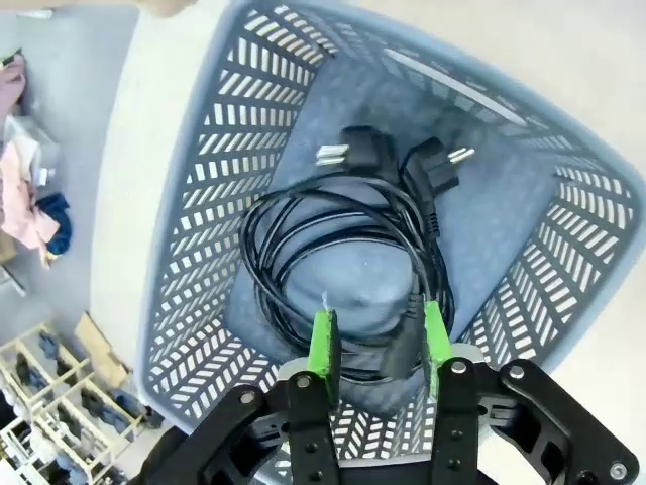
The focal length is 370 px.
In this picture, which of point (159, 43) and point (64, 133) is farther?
point (64, 133)

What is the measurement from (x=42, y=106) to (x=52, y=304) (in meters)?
1.46

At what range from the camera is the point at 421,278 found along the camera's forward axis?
0.25 m

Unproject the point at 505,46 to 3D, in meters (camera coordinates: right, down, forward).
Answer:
(0.130, -0.144, 0.213)

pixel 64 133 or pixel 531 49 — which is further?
pixel 64 133

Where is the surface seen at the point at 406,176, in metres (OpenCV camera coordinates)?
(0.053, -0.047, 0.232)

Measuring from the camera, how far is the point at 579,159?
0.482 feet

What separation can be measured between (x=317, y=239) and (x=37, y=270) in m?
2.87

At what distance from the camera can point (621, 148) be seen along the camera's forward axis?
0.20m

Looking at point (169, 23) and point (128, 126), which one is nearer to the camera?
point (169, 23)

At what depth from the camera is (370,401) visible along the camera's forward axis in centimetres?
33.8

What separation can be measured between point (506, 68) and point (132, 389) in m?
2.47

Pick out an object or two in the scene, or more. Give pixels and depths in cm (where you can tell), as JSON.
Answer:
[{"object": "coiled cord", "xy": [274, 293]}, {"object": "walls", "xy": [213, 152], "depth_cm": 20.2}]

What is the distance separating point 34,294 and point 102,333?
99.8 centimetres

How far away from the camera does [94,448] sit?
1856 millimetres

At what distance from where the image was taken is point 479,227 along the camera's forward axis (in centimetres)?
25.7

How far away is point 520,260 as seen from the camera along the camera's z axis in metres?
0.24

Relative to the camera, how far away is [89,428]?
1.81 metres
